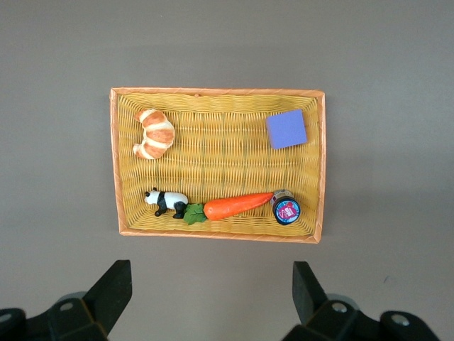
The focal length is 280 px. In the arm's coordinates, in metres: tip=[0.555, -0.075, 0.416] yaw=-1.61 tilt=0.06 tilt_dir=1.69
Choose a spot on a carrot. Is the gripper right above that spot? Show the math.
Carrot: at (218, 209)
Where the gripper would land: (235, 184)
Offset right in the image: about -0.035 m
Offset up in the image: about -0.046 m
Image right, in the arm's axes = (cos(yaw), sin(yaw)) = (cos(-1.61), sin(-1.61)) = (-0.039, -0.999)
Image up, in the arm's axes = (-sin(yaw), cos(yaw)) = (0.999, -0.039)
Move = offset right * image right + offset up * image up = -0.035 * (-0.039, -0.999) + (-0.046) * (0.999, -0.039) = (-0.045, 0.037) m
Goal = tip + move = (0.555, -0.075) + (-0.045, 0.037) = (0.510, -0.038) m
Distance to move = sqrt((-0.045)^2 + 0.037^2) = 0.058 m
Lined up (within 0.02 m)? 0.058 >= 0.02, so no
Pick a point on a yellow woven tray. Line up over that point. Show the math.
Yellow woven tray: at (221, 156)
Where the gripper would land: (235, 184)
Offset right in the image: about -0.028 m
Offset up in the image: about 0.058 m
Image right, in the arm's axes = (cos(yaw), sin(yaw)) = (cos(-1.61), sin(-1.61)) = (-0.039, -0.999)
Image up, in the arm's axes = (-sin(yaw), cos(yaw)) = (0.999, -0.039)
Move = offset right * image right + offset up * image up = -0.028 * (-0.039, -0.999) + 0.058 * (0.999, -0.039) = (0.059, 0.026) m
Goal = tip + move = (0.555, -0.075) + (0.059, 0.026) = (0.614, -0.049) m
Distance to move = sqrt(0.059^2 + 0.026^2) = 0.064 m
Lined up before moving (within 0.02 m)? 0.064 >= 0.02, so no
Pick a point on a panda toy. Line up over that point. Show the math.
Panda toy: at (171, 200)
Where the gripper would land: (235, 184)
Offset right in the image: about -0.129 m
Offset up in the image: about -0.028 m
Image right, in the arm's axes = (cos(yaw), sin(yaw)) = (cos(-1.61), sin(-1.61)) = (-0.039, -0.999)
Image up, in the arm's axes = (-sin(yaw), cos(yaw)) = (0.999, -0.039)
Move = offset right * image right + offset up * image up = -0.129 * (-0.039, -0.999) + (-0.028) * (0.999, -0.039) = (-0.023, 0.130) m
Goal = tip + move = (0.555, -0.075) + (-0.023, 0.130) = (0.532, 0.055) m
Distance to move = sqrt((-0.023)^2 + 0.130^2) = 0.132 m
Lined up before moving (within 0.02 m)? 0.132 >= 0.02, so no
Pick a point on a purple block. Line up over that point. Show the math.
Purple block: at (286, 128)
Where the gripper would land: (235, 184)
Offset right in the image: about 0.095 m
Offset up in the image: about 0.110 m
Image right, in the arm's axes = (cos(yaw), sin(yaw)) = (cos(-1.61), sin(-1.61)) = (-0.039, -0.999)
Image up, in the arm's axes = (-sin(yaw), cos(yaw)) = (0.999, -0.039)
Move = offset right * image right + offset up * image up = 0.095 * (-0.039, -0.999) + 0.110 * (0.999, -0.039) = (0.106, -0.099) m
Goal = tip + move = (0.555, -0.075) + (0.106, -0.099) = (0.661, -0.174) m
Distance to move = sqrt(0.106^2 + (-0.099)^2) = 0.145 m
Lined up before moving (within 0.02 m)? 0.145 >= 0.02, so no
